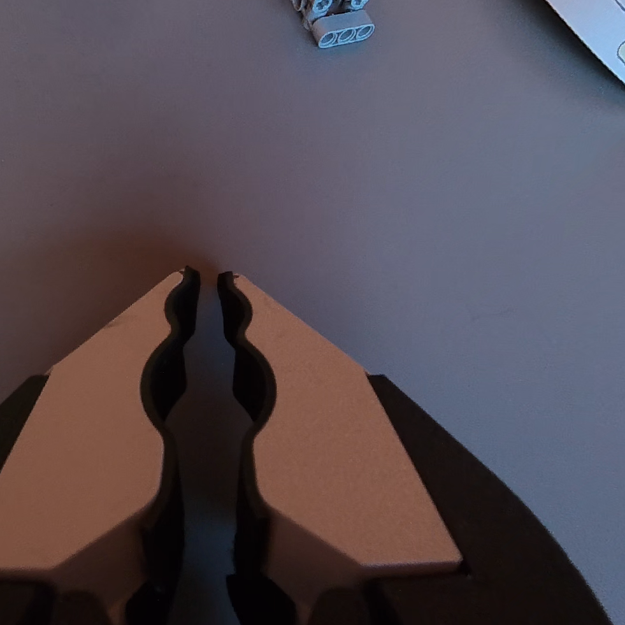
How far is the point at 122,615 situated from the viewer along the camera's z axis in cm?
11.4

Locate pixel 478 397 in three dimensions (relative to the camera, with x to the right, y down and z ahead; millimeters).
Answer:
(49, 27, 173)

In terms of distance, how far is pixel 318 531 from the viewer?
2.70 inches

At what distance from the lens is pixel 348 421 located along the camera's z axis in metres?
0.088

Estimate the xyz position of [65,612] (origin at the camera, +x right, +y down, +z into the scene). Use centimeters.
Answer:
(-2.8, 3.4, 5.4)

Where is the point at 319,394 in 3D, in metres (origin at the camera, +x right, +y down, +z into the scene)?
(0.000, 0.015, 0.093)

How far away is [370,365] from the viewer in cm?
16.4

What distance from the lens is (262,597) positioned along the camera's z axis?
0.130 meters

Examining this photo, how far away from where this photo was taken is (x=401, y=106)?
0.201 m

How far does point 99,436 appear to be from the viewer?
77 mm

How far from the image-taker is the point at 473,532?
73 mm

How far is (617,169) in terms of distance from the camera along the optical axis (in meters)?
0.226
